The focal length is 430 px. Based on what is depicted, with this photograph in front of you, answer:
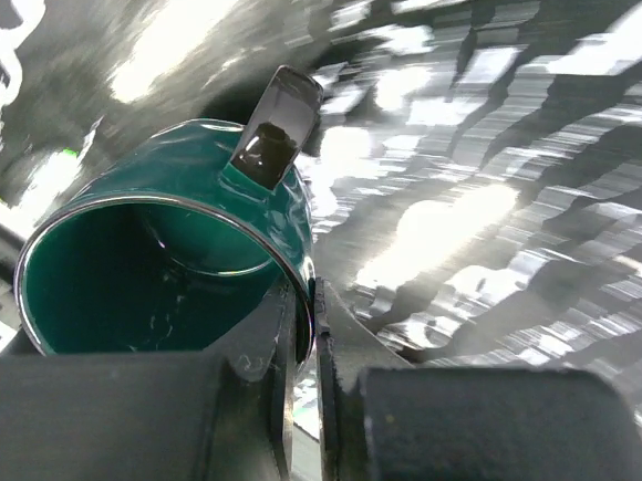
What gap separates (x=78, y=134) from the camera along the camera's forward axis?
0.217m

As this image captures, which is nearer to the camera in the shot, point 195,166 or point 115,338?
point 195,166

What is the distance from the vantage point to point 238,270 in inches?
6.64

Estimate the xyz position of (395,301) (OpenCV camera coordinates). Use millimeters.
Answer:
(45, 37, 264)

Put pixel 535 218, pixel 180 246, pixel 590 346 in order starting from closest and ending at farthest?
pixel 180 246 < pixel 535 218 < pixel 590 346

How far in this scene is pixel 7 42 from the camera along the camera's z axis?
7.64 inches

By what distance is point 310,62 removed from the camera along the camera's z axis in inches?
7.54

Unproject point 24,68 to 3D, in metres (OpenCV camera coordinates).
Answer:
(-0.141, -0.082, 0.200)

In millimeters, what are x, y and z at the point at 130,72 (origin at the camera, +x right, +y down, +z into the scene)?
(-90, -79, 199)

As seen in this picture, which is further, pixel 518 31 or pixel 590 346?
pixel 590 346

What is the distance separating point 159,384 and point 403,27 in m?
0.186

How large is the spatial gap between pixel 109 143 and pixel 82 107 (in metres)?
0.020

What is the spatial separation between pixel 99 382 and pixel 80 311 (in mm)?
114

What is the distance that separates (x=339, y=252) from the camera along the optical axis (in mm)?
247

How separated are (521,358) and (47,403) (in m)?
0.303

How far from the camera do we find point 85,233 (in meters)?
0.130

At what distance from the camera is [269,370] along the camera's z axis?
0.261 ft

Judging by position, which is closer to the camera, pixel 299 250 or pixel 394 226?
pixel 299 250

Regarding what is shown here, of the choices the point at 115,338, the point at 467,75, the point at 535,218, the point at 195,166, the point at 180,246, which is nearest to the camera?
the point at 195,166

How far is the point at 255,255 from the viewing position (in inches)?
6.57

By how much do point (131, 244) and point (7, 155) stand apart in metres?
0.134

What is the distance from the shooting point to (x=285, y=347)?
0.097 m

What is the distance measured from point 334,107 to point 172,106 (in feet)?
0.259
